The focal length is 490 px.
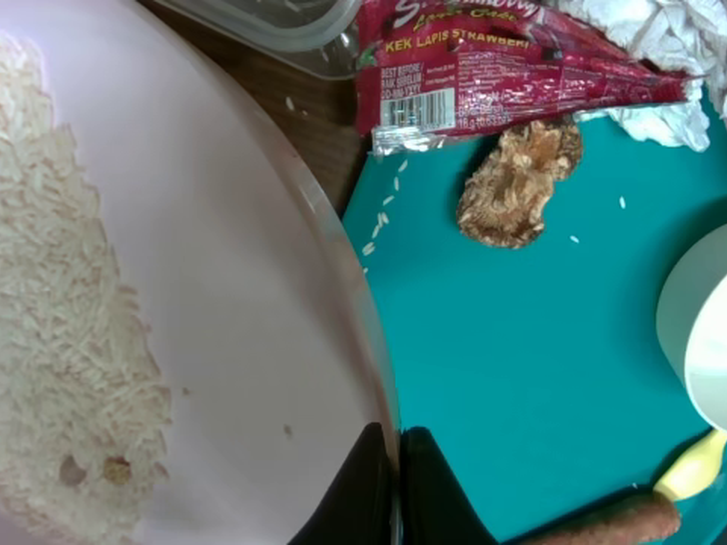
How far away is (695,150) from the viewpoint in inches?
9.03

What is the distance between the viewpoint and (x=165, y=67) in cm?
10.4

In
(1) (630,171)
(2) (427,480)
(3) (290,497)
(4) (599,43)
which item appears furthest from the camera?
(1) (630,171)

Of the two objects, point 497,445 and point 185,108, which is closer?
point 185,108

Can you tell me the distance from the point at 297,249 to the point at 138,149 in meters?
0.043

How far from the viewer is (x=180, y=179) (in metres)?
0.109

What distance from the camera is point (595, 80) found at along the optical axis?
188mm

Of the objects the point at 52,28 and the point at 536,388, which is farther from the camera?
the point at 536,388

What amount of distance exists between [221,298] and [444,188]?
0.149m

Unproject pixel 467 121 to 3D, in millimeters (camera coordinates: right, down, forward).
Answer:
(46, -66, 212)

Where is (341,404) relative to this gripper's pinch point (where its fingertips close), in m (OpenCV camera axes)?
(-0.010, -0.005, 0.013)

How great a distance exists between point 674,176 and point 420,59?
14.4 centimetres

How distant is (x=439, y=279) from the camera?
0.832 ft

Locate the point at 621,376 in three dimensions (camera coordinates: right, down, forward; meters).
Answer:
(0.150, 0.060, 0.275)

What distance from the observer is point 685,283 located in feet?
0.759

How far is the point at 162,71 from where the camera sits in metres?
0.104

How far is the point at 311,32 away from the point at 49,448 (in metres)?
0.127

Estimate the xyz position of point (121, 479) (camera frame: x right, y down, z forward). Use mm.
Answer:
(-62, 54, 131)

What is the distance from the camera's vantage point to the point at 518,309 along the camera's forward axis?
260 millimetres

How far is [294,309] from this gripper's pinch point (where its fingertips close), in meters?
0.035

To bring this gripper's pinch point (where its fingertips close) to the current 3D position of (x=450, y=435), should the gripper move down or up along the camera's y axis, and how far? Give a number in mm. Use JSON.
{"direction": "down", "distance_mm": 63}

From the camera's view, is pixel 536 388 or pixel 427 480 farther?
pixel 536 388

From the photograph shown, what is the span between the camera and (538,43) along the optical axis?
0.607ft

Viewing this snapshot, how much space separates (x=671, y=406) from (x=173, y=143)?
1.006ft

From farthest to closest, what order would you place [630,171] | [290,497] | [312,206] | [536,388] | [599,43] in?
[536,388], [630,171], [599,43], [290,497], [312,206]

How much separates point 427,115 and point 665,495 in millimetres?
280

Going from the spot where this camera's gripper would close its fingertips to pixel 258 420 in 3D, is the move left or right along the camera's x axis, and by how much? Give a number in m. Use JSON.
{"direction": "left", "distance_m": 0.030}
